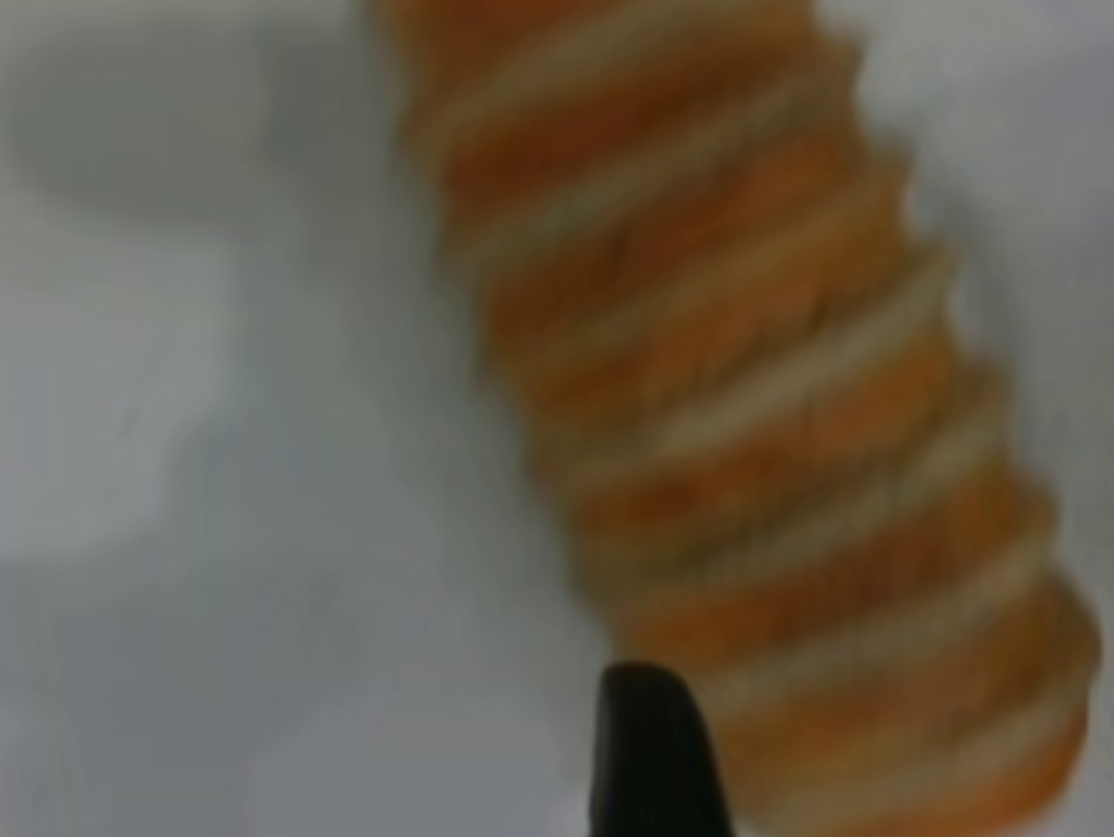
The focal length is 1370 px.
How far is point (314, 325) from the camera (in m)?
0.215
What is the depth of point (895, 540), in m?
0.179
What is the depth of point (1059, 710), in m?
0.187
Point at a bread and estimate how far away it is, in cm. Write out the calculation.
Location: (734, 370)
Opposite edges: (526, 456), (948, 270)
Apparent span = √((948 − 526)² + (456 − 270)²) = 461 px
True span ≈ 6.2 cm
Distance from the camera = focal length × true span / apparent span = 1370 × 6.2 / 461 = 18.4 cm
